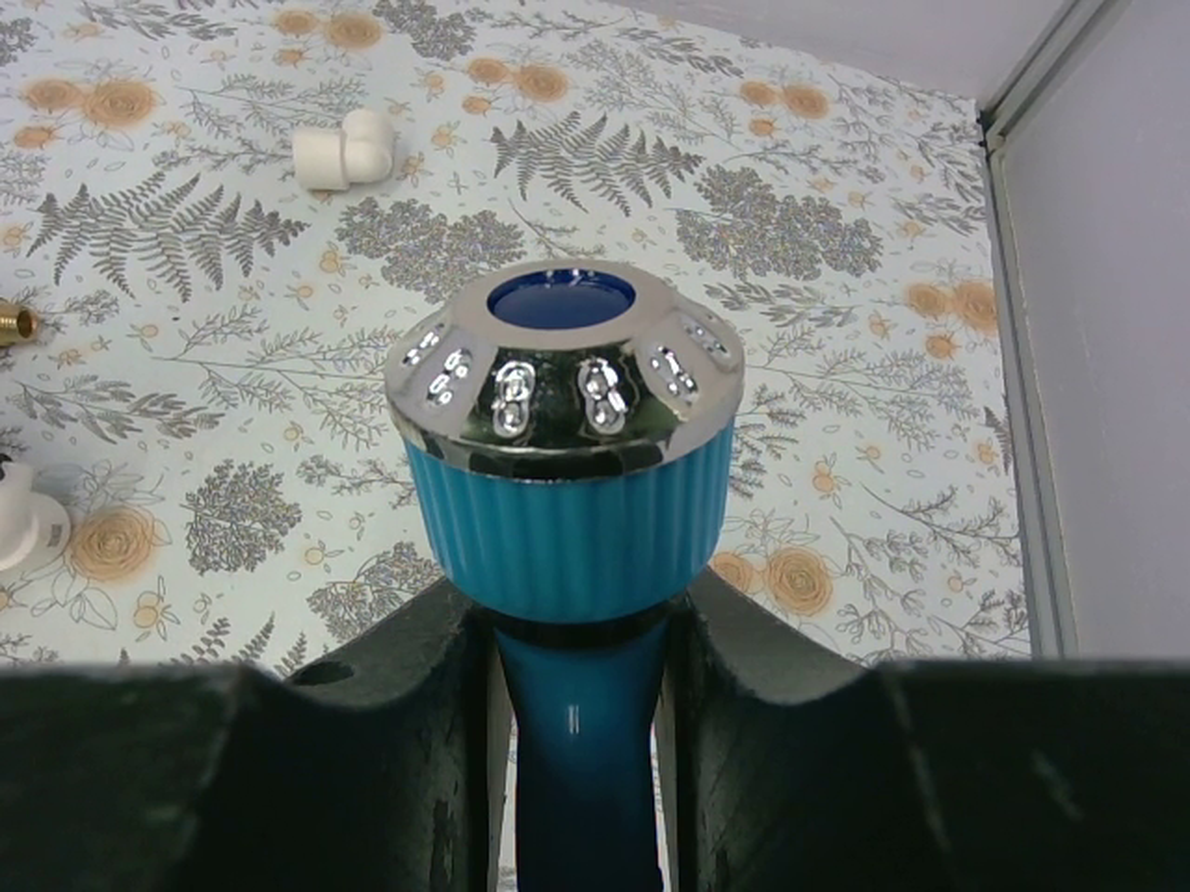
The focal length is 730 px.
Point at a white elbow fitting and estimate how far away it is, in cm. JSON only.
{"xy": [331, 158], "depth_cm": 45.0}
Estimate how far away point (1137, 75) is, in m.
0.503
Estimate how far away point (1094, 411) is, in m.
0.472
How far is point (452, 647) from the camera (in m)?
0.084
